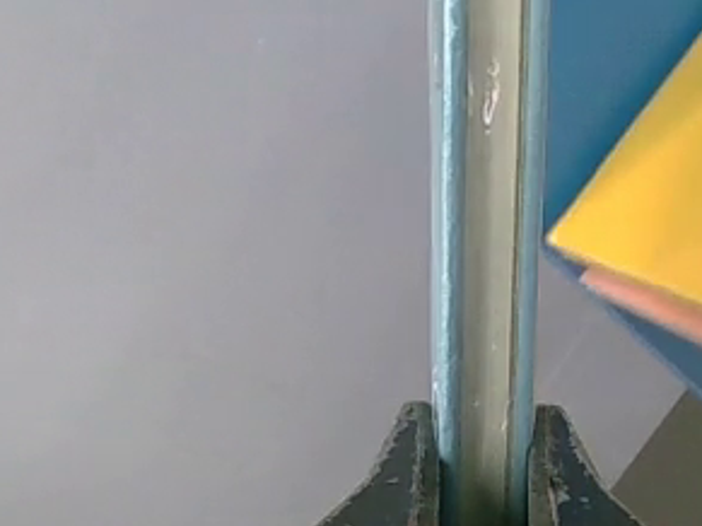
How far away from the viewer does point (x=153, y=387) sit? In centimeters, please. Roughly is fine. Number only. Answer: 75
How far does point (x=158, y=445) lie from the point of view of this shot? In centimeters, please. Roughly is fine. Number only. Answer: 77
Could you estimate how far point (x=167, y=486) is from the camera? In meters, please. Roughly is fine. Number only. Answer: 0.78
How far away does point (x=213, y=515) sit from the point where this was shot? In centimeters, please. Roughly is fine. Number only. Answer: 80
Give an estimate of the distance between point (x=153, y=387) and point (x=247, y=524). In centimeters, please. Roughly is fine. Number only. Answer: 15
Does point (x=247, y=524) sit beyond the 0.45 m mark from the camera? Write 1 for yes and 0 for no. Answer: 1
